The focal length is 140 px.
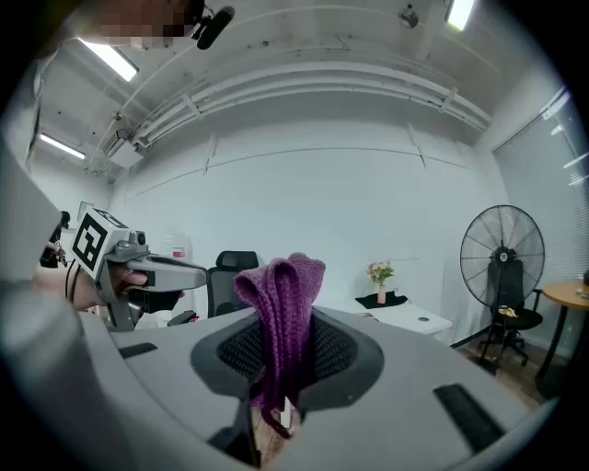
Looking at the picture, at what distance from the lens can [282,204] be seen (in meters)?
1.254

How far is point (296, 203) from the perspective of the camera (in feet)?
4.055

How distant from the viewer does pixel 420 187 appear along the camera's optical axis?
1082mm

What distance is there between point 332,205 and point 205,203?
134.5cm

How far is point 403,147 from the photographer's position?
116.5 centimetres

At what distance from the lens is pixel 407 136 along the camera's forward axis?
3.869 ft

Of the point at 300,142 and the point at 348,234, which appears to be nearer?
the point at 348,234

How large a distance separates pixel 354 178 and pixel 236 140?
1.452 metres

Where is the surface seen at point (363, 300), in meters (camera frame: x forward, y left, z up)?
(0.963, -0.549, -0.493)

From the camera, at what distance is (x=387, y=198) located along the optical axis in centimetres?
112.2

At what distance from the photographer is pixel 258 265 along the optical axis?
44.63 inches

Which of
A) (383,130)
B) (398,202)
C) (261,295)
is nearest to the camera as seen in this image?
(261,295)

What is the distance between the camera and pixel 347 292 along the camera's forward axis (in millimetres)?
1071

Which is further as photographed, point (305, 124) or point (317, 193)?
point (305, 124)

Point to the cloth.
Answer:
[280,299]

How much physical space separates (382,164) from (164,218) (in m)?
2.704

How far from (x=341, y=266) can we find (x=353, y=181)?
2.558 ft

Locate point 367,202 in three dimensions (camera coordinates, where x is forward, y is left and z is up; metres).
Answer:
(1.144, -0.665, 0.305)
